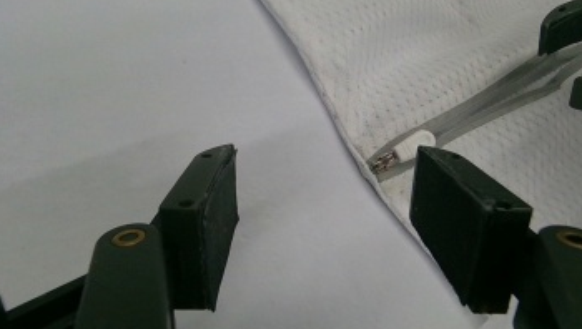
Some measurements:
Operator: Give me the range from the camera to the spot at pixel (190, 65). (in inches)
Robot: 6.1 inches
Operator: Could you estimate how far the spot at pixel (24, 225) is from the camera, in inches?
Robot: 4.5 inches
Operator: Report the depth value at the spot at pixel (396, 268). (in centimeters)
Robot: 15.3 centimeters
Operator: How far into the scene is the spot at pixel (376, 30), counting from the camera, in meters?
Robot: 0.201 meters
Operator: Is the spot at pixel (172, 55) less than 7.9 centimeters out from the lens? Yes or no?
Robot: No
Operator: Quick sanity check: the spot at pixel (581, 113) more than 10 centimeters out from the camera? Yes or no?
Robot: Yes
